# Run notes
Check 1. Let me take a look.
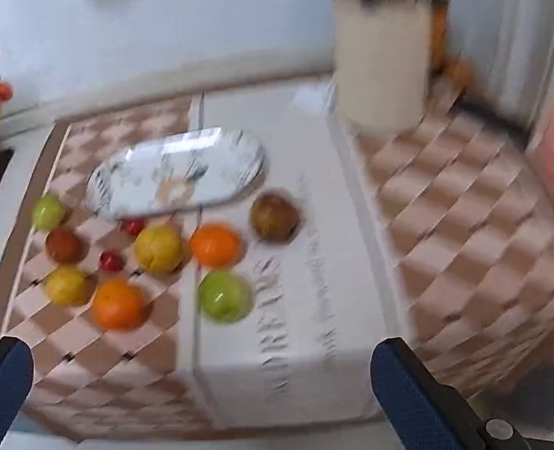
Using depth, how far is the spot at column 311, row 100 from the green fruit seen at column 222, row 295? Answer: ~0.418 m
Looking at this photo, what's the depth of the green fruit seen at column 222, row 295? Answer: ~0.463 m
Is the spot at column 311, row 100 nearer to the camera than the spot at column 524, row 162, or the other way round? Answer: the spot at column 524, row 162
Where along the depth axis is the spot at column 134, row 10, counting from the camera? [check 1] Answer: ~0.648 m
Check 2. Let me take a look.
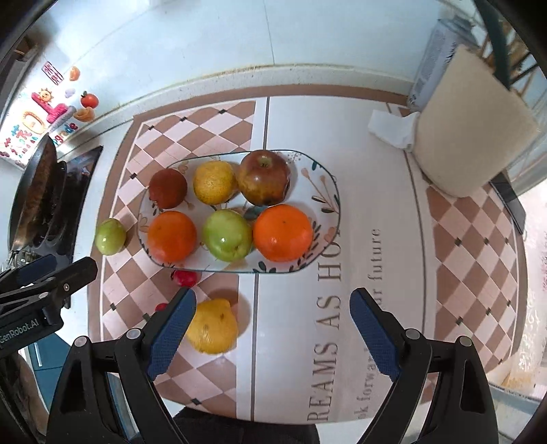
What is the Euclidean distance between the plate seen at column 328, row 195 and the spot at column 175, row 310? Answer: ~0.212 m
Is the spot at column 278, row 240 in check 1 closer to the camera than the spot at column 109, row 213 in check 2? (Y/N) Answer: N
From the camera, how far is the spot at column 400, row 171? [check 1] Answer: ~0.610 m
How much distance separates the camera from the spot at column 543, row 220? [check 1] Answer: ~0.528 m
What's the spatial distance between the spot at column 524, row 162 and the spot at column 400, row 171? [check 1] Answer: ~0.237 m
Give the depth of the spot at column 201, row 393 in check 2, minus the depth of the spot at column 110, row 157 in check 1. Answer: -0.475 m
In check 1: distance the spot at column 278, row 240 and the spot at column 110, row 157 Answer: ~0.371 m
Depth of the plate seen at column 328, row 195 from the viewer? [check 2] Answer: ~0.248 m
